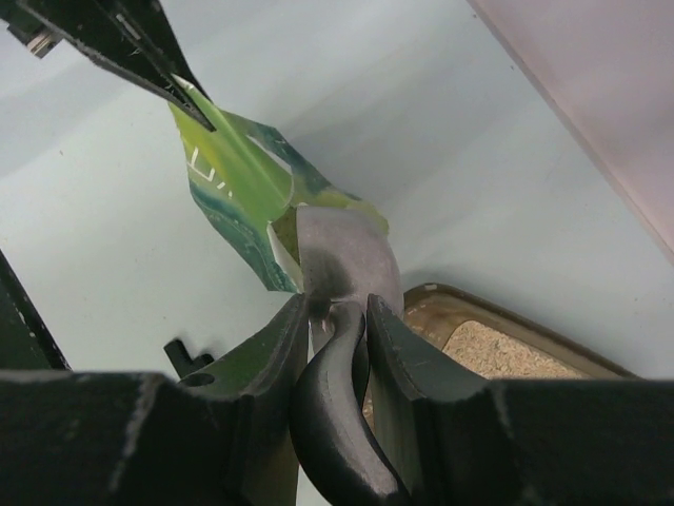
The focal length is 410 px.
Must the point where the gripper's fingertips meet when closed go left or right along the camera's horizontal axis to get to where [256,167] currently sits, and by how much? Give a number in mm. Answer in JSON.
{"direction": "left", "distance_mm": 53}

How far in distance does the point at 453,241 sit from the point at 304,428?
475mm

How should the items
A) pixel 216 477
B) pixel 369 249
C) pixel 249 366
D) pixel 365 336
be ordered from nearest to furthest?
pixel 216 477 → pixel 249 366 → pixel 365 336 → pixel 369 249

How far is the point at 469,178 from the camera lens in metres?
0.547

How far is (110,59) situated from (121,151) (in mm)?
378

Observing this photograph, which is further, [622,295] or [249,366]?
[622,295]

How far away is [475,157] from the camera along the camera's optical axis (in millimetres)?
551

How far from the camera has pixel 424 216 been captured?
53.7cm

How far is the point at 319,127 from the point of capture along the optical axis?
0.548m

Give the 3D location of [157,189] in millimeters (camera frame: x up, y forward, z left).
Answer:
(85, 525, 236)

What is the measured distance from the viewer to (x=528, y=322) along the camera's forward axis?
450 millimetres

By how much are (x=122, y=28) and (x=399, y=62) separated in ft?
1.464

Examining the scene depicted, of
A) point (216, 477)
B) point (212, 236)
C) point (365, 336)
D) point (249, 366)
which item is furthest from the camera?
point (212, 236)

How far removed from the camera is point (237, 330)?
0.505 meters

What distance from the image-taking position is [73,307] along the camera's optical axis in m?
0.500

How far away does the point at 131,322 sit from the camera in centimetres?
50.2

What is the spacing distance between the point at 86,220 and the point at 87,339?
0.148m

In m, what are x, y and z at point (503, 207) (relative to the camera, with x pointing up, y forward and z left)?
(0.064, 0.543, -0.214)

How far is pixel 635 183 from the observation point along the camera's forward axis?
0.530m

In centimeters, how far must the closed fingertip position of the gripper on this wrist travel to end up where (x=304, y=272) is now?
2.0

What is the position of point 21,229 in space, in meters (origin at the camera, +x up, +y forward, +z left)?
(0.033, 0.510, 0.401)

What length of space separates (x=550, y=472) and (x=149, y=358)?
541 millimetres

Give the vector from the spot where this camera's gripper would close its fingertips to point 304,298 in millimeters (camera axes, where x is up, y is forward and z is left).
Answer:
(2, -12, 11)

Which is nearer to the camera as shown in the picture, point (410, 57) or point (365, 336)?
point (365, 336)

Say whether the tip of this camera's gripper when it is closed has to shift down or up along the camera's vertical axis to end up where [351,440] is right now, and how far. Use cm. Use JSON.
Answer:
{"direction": "down", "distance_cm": 1.9}

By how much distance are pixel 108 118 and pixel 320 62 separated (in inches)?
11.43
